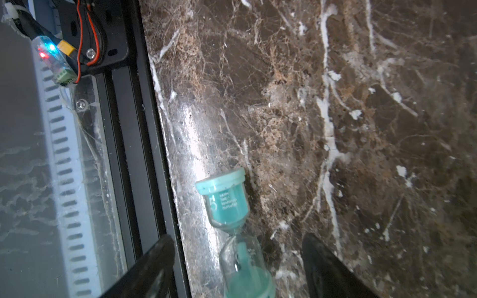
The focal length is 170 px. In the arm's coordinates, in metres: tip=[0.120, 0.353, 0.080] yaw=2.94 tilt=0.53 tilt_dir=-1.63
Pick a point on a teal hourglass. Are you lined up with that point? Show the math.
Teal hourglass: pixel (226, 203)
Where the gripper would land: (242, 219)
Error right in the picture ≈ -0.012 m
Error up in the picture ≈ 0.013 m
Picture right, in the arm's axes = (cos(yaw), sin(yaw)) = (cos(2.94), sin(2.94)) = (-0.980, 0.200)
Picture up, in the arm's axes = (-sin(yaw), cos(yaw)) = (-0.200, -0.980)
Move = error right · picture right + error up · picture up = -0.012 · (-0.980, 0.200) + 0.013 · (-0.200, -0.980) = (0.009, -0.015) m
New position = tip + move = (0.120, 0.353) + (0.009, -0.015) = (0.129, 0.338) m
Length of the move = √(0.009² + (-0.015)²) = 0.017 m
Lined up (within 0.02 m)? 0.017 < 0.02, so yes
